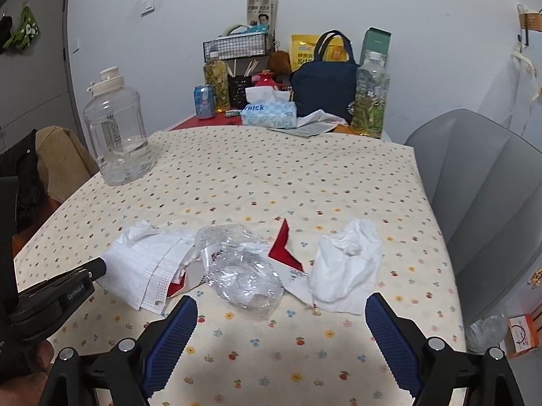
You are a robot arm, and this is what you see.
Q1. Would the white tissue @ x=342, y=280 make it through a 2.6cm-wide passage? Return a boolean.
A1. False

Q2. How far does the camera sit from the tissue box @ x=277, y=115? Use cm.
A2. 54.1

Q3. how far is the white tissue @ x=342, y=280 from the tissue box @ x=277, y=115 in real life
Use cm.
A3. 47.1

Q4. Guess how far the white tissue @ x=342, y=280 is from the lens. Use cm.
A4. 20.9

